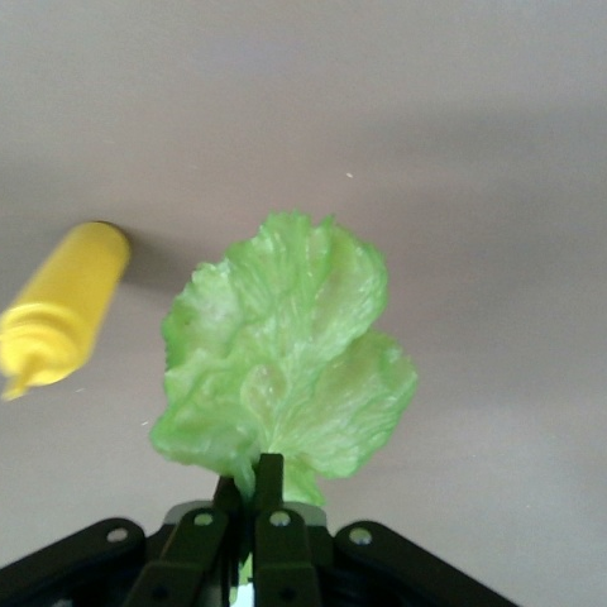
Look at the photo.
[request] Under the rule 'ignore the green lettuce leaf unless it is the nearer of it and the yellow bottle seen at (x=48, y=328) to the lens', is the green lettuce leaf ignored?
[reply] No.
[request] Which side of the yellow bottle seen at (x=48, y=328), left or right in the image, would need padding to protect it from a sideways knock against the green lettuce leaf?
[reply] Right.
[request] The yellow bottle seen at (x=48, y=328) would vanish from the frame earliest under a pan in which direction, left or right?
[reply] Right.
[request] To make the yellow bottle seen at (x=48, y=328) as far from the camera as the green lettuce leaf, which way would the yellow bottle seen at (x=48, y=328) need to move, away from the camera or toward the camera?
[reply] Toward the camera.
